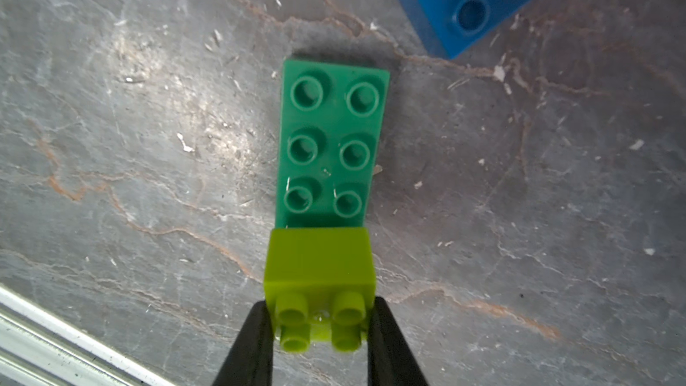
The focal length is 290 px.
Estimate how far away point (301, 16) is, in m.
0.098
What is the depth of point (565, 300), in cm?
14.0
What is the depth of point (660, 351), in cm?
15.2
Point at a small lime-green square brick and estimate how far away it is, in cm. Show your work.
Location: (319, 282)
Edge pixels: (264, 290), (375, 289)
Apparent size = √((375 − 264)² + (290 − 289)²) = 111 px
Physical size ≈ 3.2 cm
Distance from the camera = focal length × physical size ÷ apparent size = 290 × 3.2 ÷ 111 = 8.4 cm
